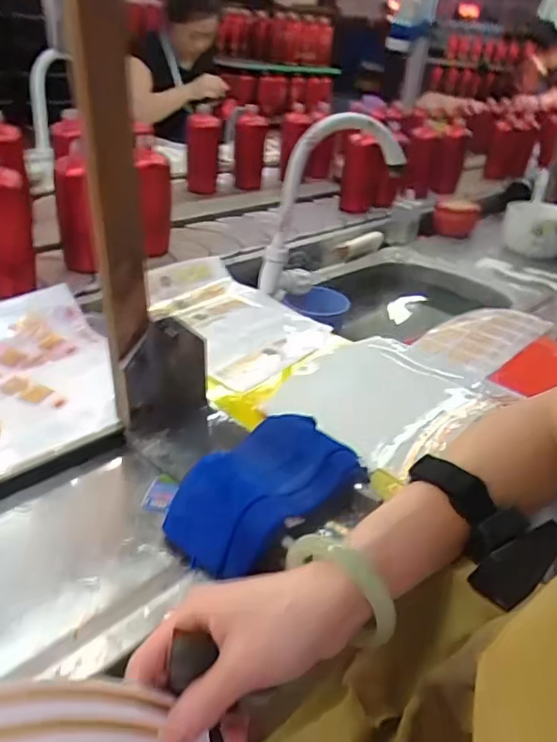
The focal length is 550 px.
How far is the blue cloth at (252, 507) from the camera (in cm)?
47.6
